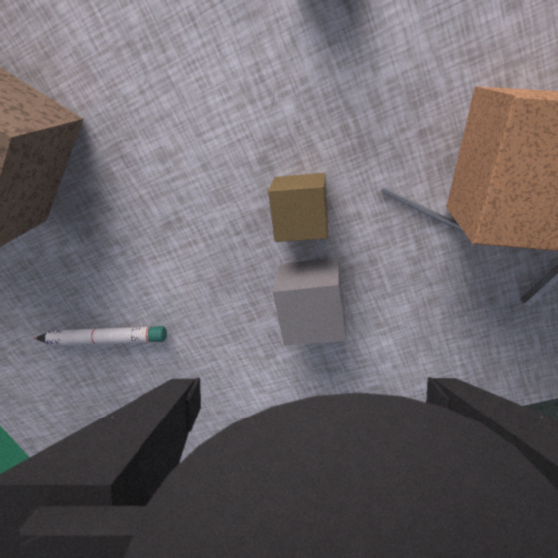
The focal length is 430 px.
### If I drew a straight line from the box located at [508, 169] to the block located at [299, 207], how long would it be?
a. 9.0 cm b. 4.8 cm
a. 9.0 cm

### Could you estimate how far the box located at [508, 169] is from the camera?
a. 16.9 cm b. 29.5 cm
a. 16.9 cm

### the pen located at [104, 335] vs the block located at [299, 207], which is further away
a. the pen b. the block
a. the pen

### Work out how far the cube located at [310, 302] is from the camera's viewpoint.
a. 65.9 cm b. 112.6 cm c. 38.6 cm d. 22.6 cm
d. 22.6 cm

### From the camera's point of view, is the spot at [310, 137] more than 16 cm away?
a. Yes b. No
a. Yes

